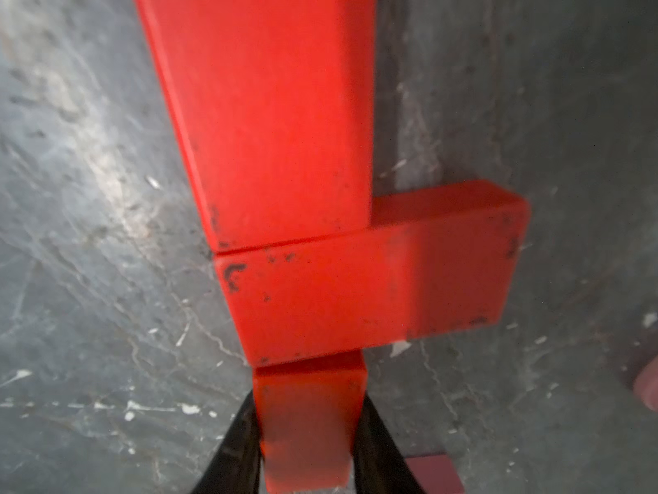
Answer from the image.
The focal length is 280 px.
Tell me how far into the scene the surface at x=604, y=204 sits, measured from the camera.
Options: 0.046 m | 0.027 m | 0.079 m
0.079 m
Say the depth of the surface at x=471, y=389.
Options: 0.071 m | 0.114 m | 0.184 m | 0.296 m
0.114 m
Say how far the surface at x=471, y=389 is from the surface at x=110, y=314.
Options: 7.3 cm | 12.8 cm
12.8 cm
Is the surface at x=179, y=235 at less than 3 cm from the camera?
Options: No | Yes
No
